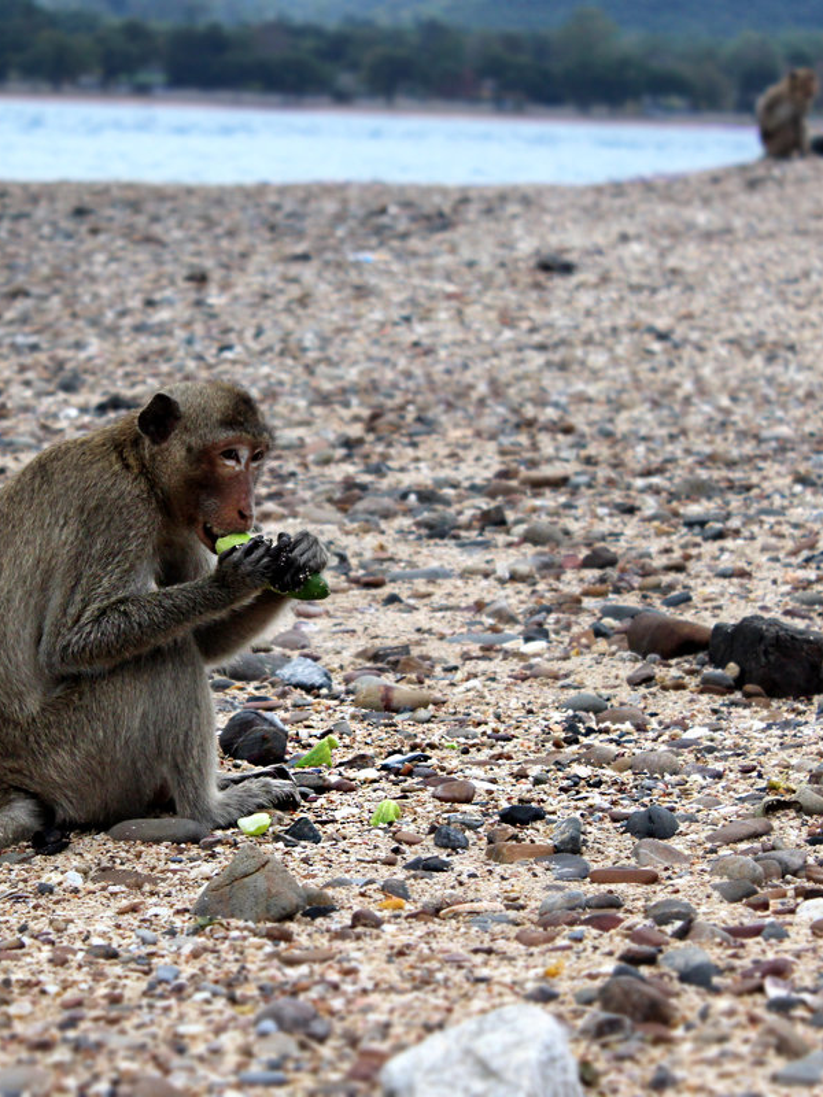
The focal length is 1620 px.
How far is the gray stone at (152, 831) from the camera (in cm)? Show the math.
Opposite edges: (108, 830), (209, 830)
Real span ≈ 31.0 cm
Span in pixels = 209 − 108 = 101 px
Distance from the camera = focal length × real span / span in pixels = 1620 × 31.0 / 101 = 497.2 cm
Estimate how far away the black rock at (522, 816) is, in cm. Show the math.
Opposite edges: (499, 815), (545, 815)
Real span ≈ 14.1 cm
Span in pixels = 545 − 499 = 46 px
Distance from the camera = focal length × real span / span in pixels = 1620 × 14.1 / 46 = 496.6 cm
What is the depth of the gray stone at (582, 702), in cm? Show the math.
Opposite edges: (562, 702), (608, 708)
Real span ≈ 17.2 cm
Span in pixels = √((608 − 562)² + (708 − 702)²) = 46 px
Distance from the camera = focal length × real span / span in pixels = 1620 × 17.2 / 46 = 605.7 cm
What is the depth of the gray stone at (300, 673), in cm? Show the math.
Opposite edges: (277, 670), (331, 686)
Real span ≈ 22.4 cm
Span in pixels = √((331 − 277)² + (686 − 670)²) = 56 px
Distance from the camera = focal length × real span / span in pixels = 1620 × 22.4 / 56 = 648.0 cm
